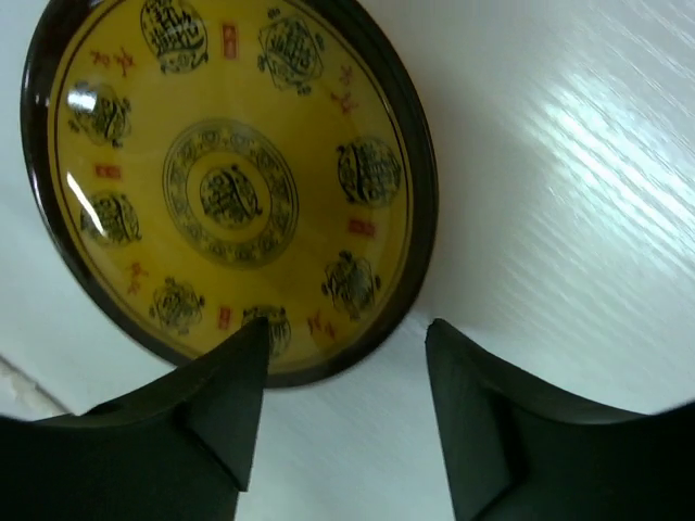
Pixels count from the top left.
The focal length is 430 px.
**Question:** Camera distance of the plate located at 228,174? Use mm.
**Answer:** Around 147 millimetres

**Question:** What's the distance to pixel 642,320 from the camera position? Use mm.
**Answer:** Around 129 millimetres

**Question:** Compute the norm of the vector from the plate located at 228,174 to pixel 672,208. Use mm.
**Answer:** Around 135 millimetres

